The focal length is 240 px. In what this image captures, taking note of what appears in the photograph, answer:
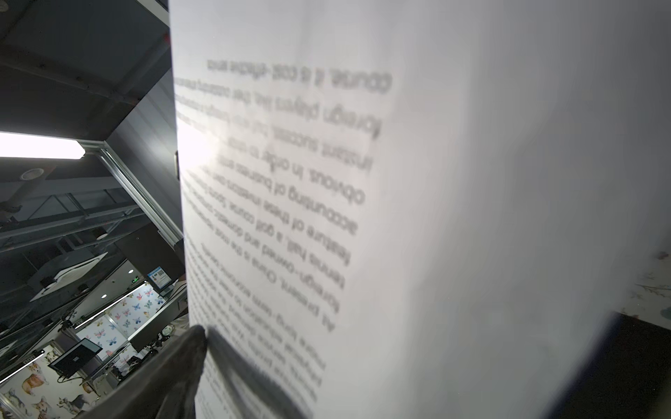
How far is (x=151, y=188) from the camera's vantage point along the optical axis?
0.800m

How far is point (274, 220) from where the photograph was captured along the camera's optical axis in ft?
0.201

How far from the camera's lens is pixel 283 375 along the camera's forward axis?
6.8 cm

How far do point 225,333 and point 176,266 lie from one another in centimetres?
95.5

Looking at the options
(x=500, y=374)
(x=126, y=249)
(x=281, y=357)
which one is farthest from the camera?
(x=126, y=249)

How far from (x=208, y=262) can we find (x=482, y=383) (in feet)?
0.290

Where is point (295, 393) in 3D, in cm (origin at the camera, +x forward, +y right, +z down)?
(6.6, -0.8, 5.0)

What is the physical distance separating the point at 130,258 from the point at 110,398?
0.977 metres

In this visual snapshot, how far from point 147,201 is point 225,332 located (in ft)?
2.943

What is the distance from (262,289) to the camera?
0.227 ft

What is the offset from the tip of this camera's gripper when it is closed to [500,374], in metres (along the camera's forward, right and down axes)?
(-0.054, 0.032, -0.023)

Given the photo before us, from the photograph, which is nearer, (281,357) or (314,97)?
(314,97)

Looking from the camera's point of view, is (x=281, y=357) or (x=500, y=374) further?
(x=281, y=357)

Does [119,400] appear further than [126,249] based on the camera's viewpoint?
No

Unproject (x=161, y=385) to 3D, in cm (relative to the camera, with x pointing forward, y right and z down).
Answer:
(6.9, -4.7, 5.0)

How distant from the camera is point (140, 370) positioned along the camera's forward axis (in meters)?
0.069

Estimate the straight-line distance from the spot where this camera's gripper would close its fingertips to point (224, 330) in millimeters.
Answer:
37

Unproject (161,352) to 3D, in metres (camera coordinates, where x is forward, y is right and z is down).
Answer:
(0.076, -0.052, 0.045)

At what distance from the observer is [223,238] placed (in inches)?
3.18

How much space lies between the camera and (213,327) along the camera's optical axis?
93mm

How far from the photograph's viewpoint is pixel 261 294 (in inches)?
2.76

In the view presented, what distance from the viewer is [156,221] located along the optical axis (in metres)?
0.791

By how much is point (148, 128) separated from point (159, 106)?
0.077 meters

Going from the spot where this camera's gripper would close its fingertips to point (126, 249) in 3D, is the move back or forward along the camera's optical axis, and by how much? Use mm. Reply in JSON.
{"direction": "forward", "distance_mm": 720}

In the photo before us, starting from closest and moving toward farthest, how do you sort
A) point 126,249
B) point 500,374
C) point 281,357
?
1. point 500,374
2. point 281,357
3. point 126,249

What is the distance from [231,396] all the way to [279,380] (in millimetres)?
36

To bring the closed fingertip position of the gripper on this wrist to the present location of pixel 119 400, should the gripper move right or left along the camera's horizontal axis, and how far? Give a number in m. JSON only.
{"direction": "left", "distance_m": 0.051}
